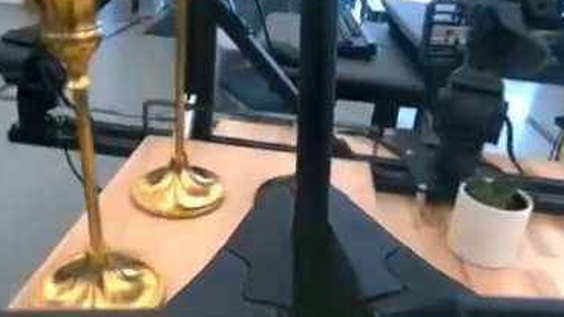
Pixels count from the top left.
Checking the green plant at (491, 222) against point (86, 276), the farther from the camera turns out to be the green plant at (491, 222).
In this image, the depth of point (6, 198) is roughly 209.6 cm.
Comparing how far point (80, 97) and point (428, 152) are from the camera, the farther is point (428, 152).
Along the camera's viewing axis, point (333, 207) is 9.3 cm out.
